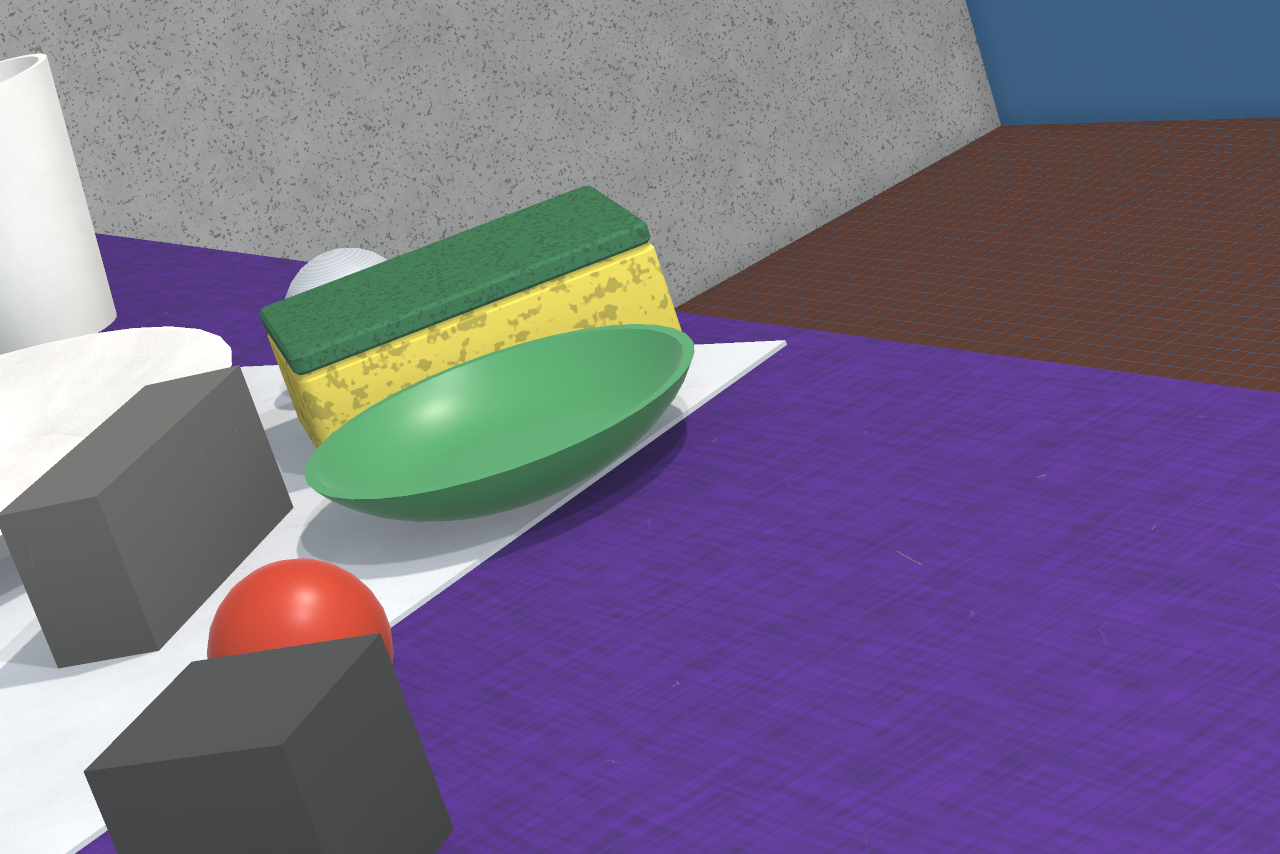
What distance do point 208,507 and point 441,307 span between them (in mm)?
90

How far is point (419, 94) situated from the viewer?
13.263 ft

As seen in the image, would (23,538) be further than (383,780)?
Yes

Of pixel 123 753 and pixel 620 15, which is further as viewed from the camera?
pixel 620 15

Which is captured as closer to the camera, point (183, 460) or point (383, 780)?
point (383, 780)

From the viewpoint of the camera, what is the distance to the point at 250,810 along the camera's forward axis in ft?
1.754

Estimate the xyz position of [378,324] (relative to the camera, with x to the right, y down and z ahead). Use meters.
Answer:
(-0.071, -0.028, 0.800)

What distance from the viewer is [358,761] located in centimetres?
54.8

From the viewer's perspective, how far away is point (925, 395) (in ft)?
2.379

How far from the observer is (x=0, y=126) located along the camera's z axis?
103.0cm

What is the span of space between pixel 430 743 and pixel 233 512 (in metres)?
0.166

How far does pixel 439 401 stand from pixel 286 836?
27.5cm

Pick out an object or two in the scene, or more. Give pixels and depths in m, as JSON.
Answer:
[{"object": "sponge", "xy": [464, 303], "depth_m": 0.803}, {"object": "bowl", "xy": [504, 425], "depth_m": 0.790}]

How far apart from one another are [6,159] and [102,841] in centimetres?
46.0

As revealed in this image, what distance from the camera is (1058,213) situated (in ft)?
13.698

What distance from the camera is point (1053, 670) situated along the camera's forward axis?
0.558 meters

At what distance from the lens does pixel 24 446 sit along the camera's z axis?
930mm

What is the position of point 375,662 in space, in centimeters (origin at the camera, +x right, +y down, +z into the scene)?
(-5.0, 4.5, 56.0)
